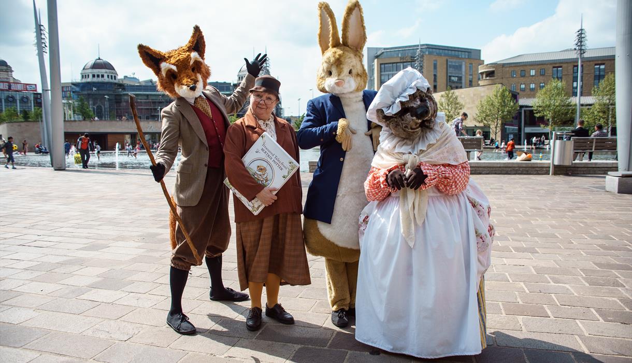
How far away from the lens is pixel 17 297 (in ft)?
12.4

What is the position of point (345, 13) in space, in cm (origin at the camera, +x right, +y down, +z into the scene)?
(23, -130, 327)

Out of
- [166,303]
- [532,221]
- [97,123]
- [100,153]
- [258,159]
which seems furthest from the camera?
[97,123]

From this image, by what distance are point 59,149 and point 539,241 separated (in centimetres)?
1832

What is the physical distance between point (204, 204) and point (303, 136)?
930 mm

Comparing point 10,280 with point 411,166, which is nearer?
point 411,166

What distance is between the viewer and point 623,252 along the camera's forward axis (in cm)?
485

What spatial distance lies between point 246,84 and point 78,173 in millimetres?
15342

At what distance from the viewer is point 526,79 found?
260 feet

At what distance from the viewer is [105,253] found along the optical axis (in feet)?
17.1

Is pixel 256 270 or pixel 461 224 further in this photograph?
pixel 256 270

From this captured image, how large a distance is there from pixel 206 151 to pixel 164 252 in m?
2.48

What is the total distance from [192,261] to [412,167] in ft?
5.88

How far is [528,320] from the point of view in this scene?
3.17 m

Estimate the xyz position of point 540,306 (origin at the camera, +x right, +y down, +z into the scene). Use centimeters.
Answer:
(180, 101, 340)

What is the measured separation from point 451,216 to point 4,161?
32997 mm

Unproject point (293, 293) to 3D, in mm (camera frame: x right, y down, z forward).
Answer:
(-202, 1027, 3871)

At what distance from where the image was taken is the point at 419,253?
8.29ft

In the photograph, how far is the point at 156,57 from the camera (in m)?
3.31

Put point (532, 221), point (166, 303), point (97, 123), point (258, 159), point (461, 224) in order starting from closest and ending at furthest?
point (461, 224)
point (258, 159)
point (166, 303)
point (532, 221)
point (97, 123)

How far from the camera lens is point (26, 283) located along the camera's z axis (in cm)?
416

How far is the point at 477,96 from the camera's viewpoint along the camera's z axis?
5684cm

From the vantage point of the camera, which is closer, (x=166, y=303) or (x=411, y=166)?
(x=411, y=166)
